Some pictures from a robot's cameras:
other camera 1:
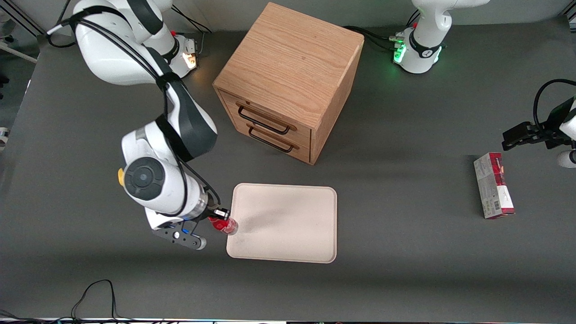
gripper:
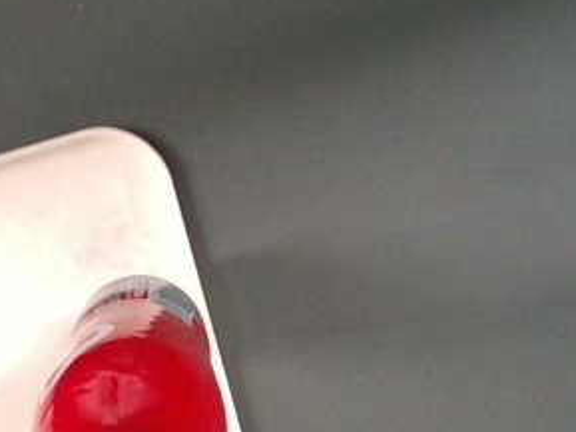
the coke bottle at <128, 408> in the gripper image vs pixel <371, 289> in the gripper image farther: Pixel <371, 289> in the gripper image
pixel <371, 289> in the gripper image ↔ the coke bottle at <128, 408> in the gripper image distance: 0.230 m
